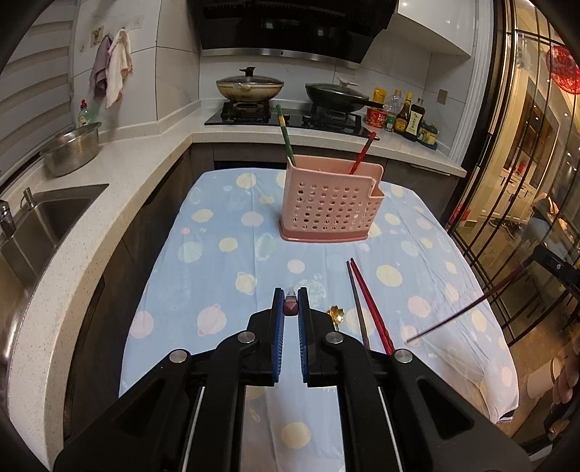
Distance (the blue planet-print cloth at pixel x=225, y=261, the green chopstick at pixel x=284, y=132) - 0.234 meters
Distance (point x=303, y=104, the pink perforated holder at pixel x=330, y=207) - 1.088 meters
sensor-to-blue planet-print cloth at pixel x=225, y=261 distance - 0.359 meters
depth reading for the green chopstick at pixel x=284, y=132 - 0.337 meters
point x=174, y=327 z distance from camera - 0.259 meters
camera-to-pink perforated holder at pixel x=330, y=207 distance - 0.377 meters
